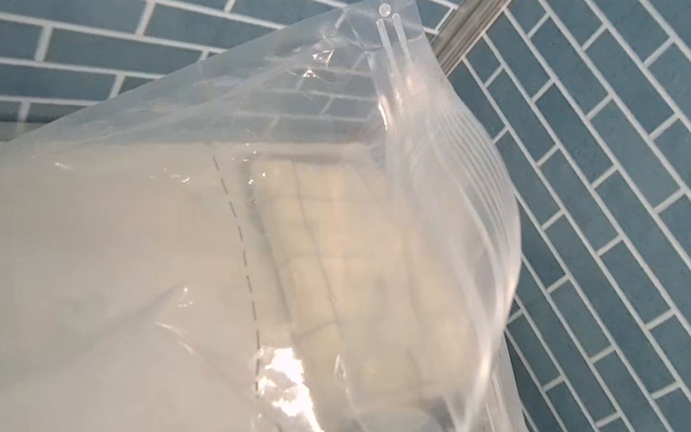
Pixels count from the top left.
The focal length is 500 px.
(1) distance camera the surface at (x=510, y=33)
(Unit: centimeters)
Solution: 58.3
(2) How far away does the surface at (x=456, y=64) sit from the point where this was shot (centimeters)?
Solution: 64.6
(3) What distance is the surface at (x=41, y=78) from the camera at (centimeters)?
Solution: 46.3
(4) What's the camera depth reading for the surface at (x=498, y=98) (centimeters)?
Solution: 60.7
